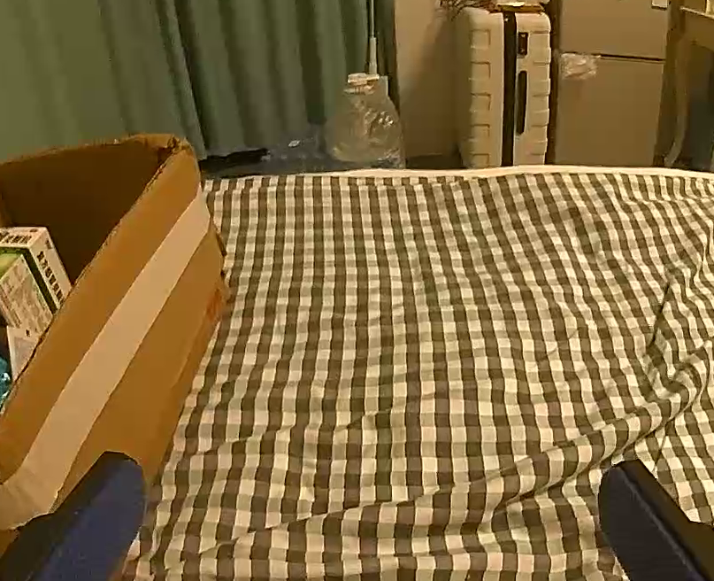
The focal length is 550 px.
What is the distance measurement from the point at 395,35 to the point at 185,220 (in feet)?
6.111

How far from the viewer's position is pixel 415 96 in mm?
2056

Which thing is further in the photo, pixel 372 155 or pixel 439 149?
pixel 439 149

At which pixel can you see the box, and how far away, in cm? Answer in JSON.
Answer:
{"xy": [93, 363], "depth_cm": 23.1}

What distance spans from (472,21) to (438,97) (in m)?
0.522

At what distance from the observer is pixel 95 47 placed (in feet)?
4.943

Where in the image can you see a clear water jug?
(367, 124)

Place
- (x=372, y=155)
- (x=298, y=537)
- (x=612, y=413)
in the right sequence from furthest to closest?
(x=372, y=155) → (x=612, y=413) → (x=298, y=537)

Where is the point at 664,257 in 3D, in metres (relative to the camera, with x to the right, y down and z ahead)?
(0.279, -0.031, 0.439)

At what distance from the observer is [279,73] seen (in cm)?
207.7

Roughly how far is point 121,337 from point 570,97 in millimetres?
1735

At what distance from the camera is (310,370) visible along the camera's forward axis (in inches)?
14.94

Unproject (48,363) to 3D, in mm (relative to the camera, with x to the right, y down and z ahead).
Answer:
(-129, 30, 200)

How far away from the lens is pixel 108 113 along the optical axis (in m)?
1.643

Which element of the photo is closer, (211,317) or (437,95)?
(211,317)

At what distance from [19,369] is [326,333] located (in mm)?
222

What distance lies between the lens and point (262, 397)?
363mm

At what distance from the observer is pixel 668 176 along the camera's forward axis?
0.508 metres

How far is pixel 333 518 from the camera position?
282 millimetres
